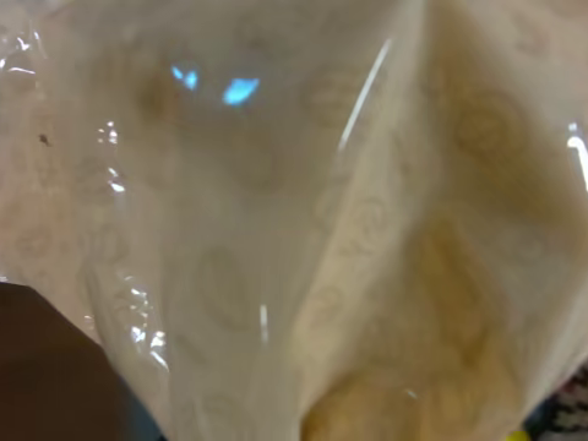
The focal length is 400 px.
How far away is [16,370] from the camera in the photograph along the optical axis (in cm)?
48.2

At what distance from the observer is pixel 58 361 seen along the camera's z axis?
0.489 meters

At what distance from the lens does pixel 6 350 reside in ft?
1.623

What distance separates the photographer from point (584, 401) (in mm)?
407

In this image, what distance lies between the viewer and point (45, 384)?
1.559ft

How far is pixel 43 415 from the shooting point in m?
0.456

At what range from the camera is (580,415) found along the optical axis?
40.7cm
